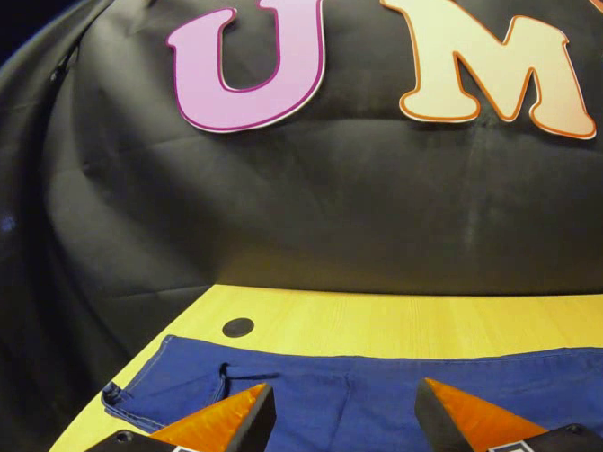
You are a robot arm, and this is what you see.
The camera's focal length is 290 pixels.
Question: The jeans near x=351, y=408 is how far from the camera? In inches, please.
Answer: The camera is 10.3 inches from the jeans near x=351, y=408.

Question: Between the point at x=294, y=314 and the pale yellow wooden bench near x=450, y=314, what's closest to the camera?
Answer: the pale yellow wooden bench near x=450, y=314

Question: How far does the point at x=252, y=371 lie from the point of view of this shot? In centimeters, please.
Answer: Its depth is about 32.0 centimeters.

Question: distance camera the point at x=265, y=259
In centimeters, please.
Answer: Somewhere near 51.4 centimeters.

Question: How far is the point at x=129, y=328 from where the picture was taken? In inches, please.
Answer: The point at x=129, y=328 sits about 24.6 inches away.

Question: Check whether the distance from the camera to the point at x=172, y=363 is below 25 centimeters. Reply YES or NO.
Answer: NO

